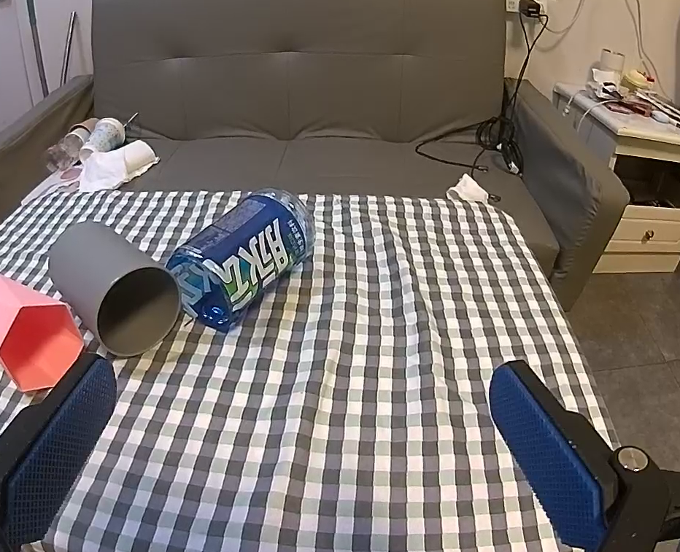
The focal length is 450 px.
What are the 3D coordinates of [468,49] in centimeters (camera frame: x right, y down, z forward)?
(34.7, -58.1, 104.1)

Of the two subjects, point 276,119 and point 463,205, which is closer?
point 463,205

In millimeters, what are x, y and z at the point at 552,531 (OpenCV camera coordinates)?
(123, 148, 207)

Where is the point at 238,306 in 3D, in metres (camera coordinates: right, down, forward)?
(-0.069, 0.021, 0.300)

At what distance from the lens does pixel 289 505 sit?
222 mm

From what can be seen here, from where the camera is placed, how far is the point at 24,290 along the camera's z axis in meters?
0.26

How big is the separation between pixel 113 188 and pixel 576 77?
4.462 feet

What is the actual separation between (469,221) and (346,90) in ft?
2.54

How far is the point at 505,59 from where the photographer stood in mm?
1058

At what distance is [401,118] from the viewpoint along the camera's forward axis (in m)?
1.13

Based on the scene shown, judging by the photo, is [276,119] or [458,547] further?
[276,119]

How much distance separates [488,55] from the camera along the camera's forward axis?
3.427 feet

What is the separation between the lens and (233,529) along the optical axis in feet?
0.68

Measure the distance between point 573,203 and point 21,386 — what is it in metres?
0.90

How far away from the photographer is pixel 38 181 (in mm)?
930

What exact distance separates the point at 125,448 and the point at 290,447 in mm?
102

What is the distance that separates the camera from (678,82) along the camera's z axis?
45.00 inches

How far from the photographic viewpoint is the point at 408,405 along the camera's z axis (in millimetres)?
281

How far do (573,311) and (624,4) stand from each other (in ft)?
3.18

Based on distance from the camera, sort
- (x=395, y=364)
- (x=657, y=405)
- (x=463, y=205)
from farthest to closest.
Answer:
(x=657, y=405)
(x=463, y=205)
(x=395, y=364)

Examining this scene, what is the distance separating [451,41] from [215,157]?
68.0 cm

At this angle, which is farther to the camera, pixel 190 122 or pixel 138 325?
pixel 190 122

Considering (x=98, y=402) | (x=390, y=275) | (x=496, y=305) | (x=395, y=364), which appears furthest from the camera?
(x=390, y=275)
